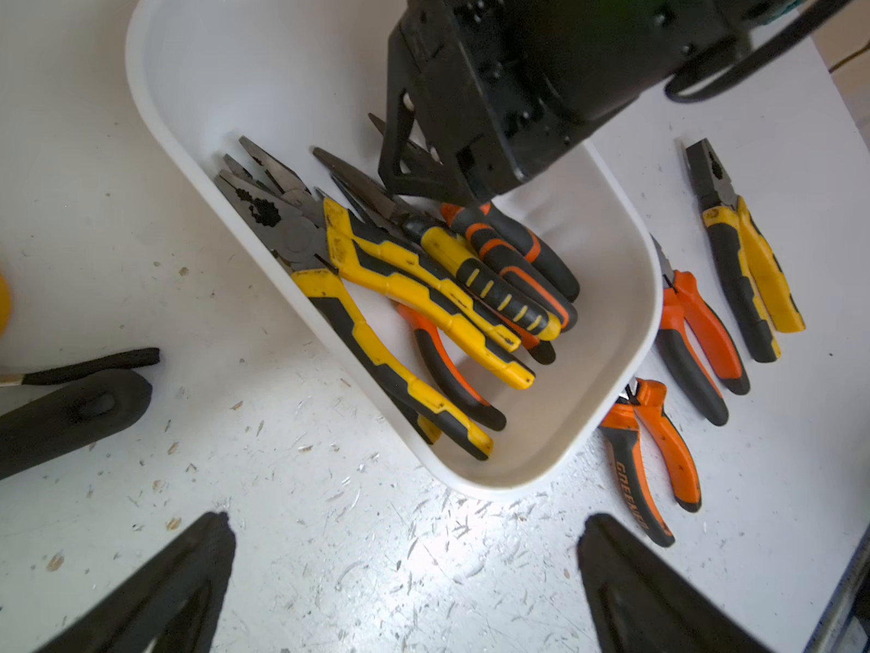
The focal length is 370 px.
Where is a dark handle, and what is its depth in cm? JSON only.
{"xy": [99, 404], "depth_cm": 16.0}
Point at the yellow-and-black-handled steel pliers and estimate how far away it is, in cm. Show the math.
Pixel: (755, 287)
Opposite edges: (694, 144), (772, 327)
Apparent size = sqrt((772 - 694)**2 + (327 - 144)**2) = 199 px
True size ~ 16.2 cm
Depth = focal length * true size / apparent size = 370 * 16.2 / 199 = 30.1 cm
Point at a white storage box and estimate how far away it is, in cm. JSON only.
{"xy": [269, 71], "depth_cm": 20.1}
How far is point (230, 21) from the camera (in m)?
0.171
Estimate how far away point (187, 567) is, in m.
0.076
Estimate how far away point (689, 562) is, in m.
0.258
